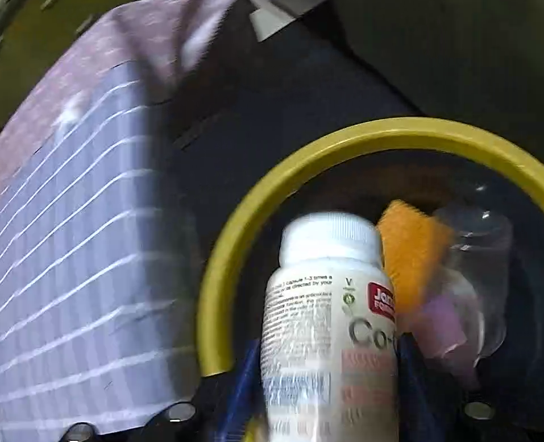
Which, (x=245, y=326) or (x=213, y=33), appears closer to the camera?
(x=245, y=326)

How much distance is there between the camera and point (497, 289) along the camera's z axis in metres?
0.199

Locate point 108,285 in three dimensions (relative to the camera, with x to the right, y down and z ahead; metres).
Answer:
(-0.094, 0.034, 0.182)

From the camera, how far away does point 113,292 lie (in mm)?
179

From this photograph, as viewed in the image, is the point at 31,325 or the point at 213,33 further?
the point at 213,33

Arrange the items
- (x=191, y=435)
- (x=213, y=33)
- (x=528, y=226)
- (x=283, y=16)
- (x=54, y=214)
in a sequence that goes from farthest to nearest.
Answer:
(x=283, y=16)
(x=213, y=33)
(x=54, y=214)
(x=528, y=226)
(x=191, y=435)

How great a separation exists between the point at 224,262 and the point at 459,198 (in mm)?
152

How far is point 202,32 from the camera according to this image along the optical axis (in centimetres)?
30.4

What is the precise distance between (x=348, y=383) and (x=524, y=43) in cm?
43.1

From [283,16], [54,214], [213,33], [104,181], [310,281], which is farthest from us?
[283,16]

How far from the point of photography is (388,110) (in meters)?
0.914

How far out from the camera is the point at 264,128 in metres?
1.072

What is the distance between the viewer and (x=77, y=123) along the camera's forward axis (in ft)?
0.817

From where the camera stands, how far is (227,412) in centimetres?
7.7

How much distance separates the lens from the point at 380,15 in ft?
2.003

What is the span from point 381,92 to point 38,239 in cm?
94.3

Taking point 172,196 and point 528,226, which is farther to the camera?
point 172,196

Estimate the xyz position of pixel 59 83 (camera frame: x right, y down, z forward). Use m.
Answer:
(-0.206, -0.134, 0.270)

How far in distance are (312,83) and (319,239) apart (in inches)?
41.30

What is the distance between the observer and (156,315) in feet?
0.582

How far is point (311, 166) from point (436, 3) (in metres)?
0.419

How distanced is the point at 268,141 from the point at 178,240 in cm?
87.3

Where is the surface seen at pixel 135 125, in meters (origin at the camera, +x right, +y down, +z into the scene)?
(-0.095, -0.066, 0.222)
